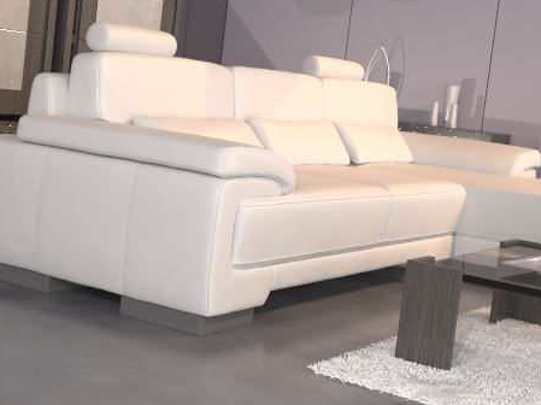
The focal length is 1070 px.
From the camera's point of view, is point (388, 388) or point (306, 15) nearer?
point (388, 388)

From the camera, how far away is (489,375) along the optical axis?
2883mm

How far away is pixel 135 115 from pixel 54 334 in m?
1.01

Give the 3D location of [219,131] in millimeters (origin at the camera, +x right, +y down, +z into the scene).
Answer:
(-179, -249, 3759)

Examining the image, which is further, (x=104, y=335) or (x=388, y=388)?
(x=104, y=335)

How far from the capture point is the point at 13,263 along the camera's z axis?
10.7 feet

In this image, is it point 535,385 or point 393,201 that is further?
point 393,201

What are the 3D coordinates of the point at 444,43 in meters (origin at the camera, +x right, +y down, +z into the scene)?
(1.11, -1.02, 6.98)

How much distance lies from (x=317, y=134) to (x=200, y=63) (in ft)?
2.39

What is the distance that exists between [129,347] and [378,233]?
4.24 feet

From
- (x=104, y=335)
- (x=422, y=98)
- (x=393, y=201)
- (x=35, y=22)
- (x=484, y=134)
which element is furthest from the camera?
(x=422, y=98)

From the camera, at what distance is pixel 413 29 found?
7084mm

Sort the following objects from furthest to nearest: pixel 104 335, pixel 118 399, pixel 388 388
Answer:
pixel 104 335, pixel 388 388, pixel 118 399

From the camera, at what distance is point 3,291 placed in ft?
10.4

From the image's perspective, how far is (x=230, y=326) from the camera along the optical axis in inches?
121

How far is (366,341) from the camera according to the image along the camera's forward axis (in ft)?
10.3

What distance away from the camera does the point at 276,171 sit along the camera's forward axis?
3065mm

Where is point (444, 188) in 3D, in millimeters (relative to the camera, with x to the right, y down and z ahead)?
(664, -55, 4214)

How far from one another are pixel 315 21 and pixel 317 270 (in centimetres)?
428

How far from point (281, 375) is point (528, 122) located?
14.6 feet

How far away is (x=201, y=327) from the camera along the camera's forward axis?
9.68 feet

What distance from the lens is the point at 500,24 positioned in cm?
680

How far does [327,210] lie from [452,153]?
190 centimetres
